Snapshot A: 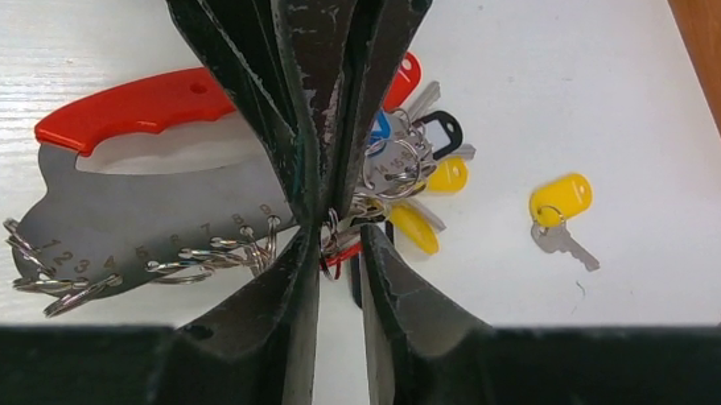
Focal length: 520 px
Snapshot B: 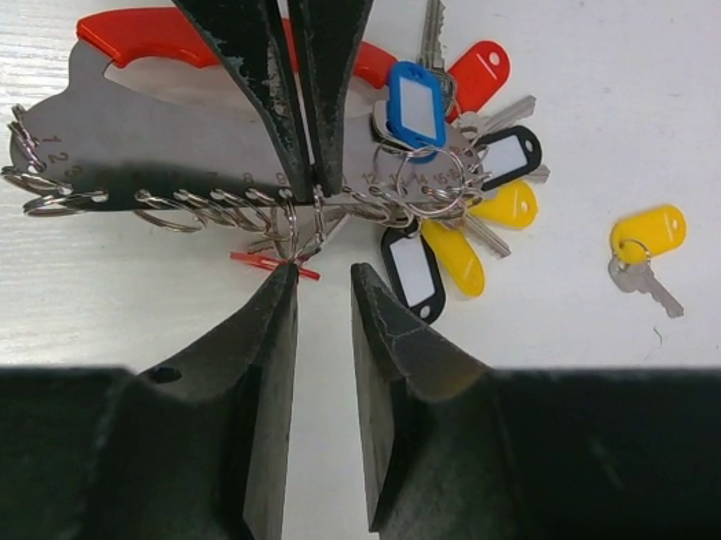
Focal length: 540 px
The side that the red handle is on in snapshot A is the left.
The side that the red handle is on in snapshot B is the left.
